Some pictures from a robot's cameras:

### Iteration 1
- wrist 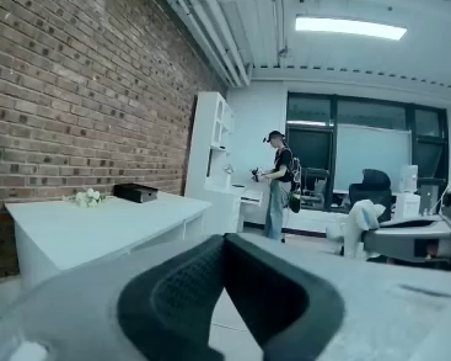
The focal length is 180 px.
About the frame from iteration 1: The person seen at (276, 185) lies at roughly 2.46 m from the camera.
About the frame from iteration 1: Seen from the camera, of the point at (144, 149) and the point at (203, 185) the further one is the point at (203, 185).

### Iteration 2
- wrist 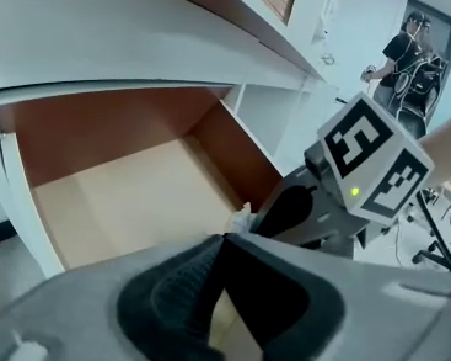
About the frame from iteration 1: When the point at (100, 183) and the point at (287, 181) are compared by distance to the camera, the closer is the point at (100, 183).
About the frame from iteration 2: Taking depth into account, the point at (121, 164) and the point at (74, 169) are 0.06 m apart.
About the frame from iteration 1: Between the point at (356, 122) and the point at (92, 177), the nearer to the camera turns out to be the point at (92, 177).
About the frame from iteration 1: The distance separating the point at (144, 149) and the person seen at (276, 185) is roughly 1.71 m.
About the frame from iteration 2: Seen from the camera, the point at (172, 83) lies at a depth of 0.18 m.
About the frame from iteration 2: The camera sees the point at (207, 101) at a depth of 0.27 m.
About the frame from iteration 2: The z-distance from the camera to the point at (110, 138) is 0.19 m.
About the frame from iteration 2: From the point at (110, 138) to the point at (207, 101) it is 0.15 m.
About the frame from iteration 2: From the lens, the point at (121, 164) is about 0.23 m away.
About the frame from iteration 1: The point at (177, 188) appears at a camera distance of 2.21 m.
